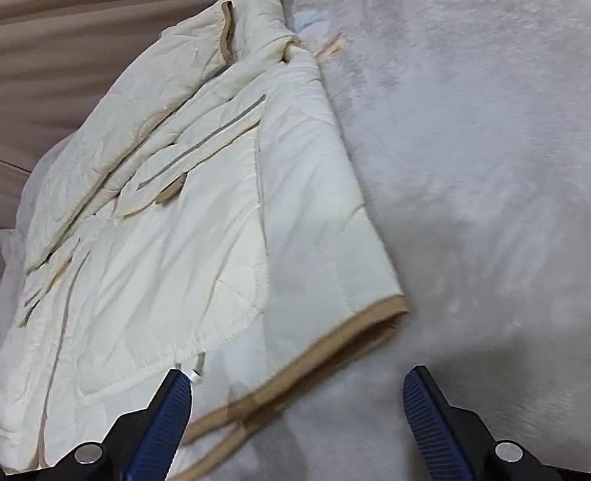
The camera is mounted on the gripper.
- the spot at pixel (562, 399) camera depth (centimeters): 7.9
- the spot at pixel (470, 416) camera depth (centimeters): 7.8
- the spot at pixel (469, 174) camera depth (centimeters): 14.5
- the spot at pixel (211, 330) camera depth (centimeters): 15.2
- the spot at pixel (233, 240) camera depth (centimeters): 17.1
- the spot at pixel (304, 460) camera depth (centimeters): 11.5
